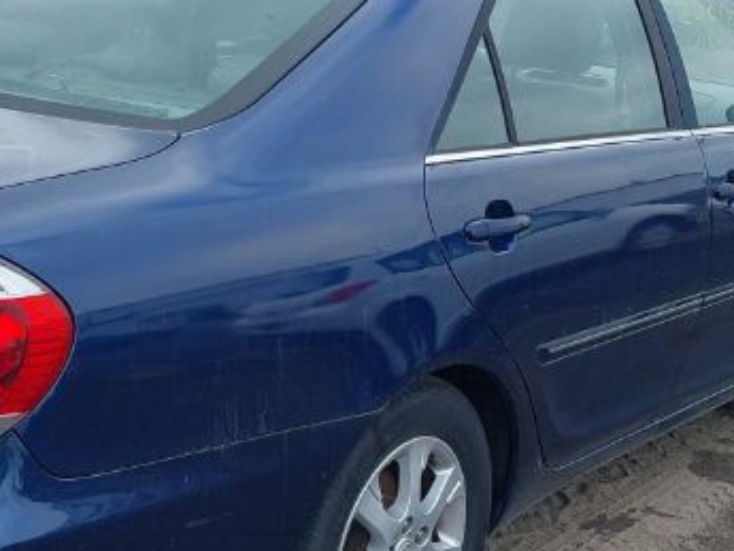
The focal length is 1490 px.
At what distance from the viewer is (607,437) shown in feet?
12.1

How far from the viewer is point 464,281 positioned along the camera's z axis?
2951 mm

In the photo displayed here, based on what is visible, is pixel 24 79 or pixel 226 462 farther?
pixel 24 79

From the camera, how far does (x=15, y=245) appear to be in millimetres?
2217

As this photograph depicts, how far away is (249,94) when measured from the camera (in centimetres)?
277

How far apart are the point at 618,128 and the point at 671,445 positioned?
1.52 m

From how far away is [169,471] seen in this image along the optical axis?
2.39 metres

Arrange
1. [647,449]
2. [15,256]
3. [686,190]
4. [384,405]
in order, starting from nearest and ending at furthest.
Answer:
1. [15,256]
2. [384,405]
3. [686,190]
4. [647,449]

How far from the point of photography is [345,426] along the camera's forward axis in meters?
2.68

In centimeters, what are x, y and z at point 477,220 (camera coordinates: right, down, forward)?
(22, -11, 301)

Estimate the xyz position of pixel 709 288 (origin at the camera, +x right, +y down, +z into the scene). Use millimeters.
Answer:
(878, 33, 3947)

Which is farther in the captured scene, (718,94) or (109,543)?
(718,94)

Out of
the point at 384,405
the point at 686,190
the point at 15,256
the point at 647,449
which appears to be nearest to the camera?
the point at 15,256

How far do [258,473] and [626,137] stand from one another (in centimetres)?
152

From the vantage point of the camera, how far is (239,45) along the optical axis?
2988 mm

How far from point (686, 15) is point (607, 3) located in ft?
1.38

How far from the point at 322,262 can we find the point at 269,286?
14 centimetres

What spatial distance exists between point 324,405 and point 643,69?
1.62 m

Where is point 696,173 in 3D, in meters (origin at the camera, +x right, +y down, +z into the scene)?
(0.82, -0.26, 3.85)

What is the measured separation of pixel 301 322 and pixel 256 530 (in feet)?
1.21

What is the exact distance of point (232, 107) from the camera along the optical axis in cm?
274

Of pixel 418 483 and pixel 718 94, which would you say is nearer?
pixel 418 483

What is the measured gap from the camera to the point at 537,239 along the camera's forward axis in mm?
3171
